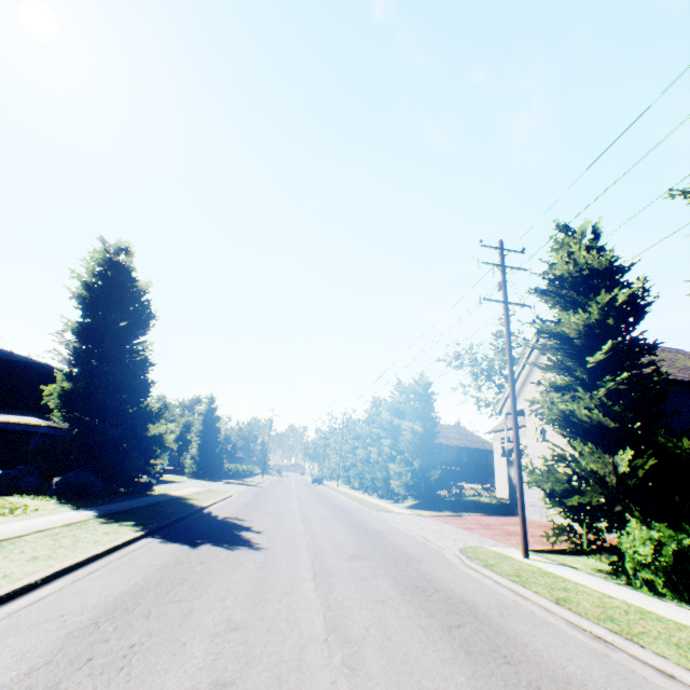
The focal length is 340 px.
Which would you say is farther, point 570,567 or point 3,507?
point 3,507

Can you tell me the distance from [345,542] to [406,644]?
6.75 m

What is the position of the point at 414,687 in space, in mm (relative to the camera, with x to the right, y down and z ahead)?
(733, 3610, 3639)

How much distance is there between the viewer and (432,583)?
7.46 m

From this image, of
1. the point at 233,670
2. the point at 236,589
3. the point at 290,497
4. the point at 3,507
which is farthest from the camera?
the point at 290,497

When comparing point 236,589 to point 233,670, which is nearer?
point 233,670

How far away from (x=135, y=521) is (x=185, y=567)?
16.4 ft

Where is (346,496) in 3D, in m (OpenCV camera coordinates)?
(0.15, 14.23, 32.41)

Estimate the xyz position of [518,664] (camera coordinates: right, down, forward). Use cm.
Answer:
(217, 402, 434)

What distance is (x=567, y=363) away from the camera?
1134 centimetres

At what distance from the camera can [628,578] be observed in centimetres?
856

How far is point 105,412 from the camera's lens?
18.6 m

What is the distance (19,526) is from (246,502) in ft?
40.4

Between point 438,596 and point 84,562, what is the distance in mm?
6758

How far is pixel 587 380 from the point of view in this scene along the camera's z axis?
11305mm

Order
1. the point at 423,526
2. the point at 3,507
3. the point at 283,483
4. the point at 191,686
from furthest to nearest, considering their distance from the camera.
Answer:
the point at 283,483
the point at 423,526
the point at 3,507
the point at 191,686

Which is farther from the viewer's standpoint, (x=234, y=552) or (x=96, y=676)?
(x=234, y=552)

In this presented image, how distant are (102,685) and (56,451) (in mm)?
18475

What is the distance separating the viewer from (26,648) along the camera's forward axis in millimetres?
3680

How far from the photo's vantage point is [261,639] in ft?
14.2

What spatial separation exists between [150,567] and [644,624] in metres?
8.94

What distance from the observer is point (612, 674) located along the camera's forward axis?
4.34m

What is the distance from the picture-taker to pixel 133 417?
1847cm
